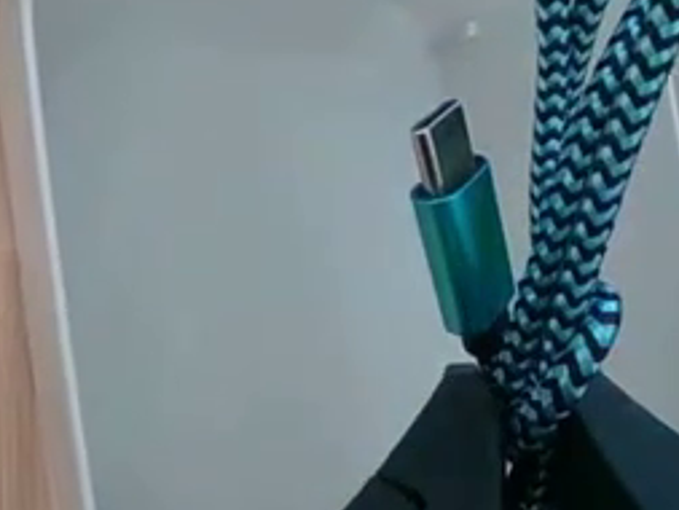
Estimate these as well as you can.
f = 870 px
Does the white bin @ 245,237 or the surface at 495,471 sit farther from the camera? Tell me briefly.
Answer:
The farther one is the white bin @ 245,237.
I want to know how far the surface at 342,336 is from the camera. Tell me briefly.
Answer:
Roughly 23.6 cm from the viewpoint.
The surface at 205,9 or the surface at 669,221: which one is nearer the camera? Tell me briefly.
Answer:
the surface at 669,221
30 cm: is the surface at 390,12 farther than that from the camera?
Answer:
No
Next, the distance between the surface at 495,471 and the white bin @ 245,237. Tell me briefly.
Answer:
About 15.8 cm apart.
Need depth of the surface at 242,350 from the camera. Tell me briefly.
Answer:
I'd say 22.4 cm.
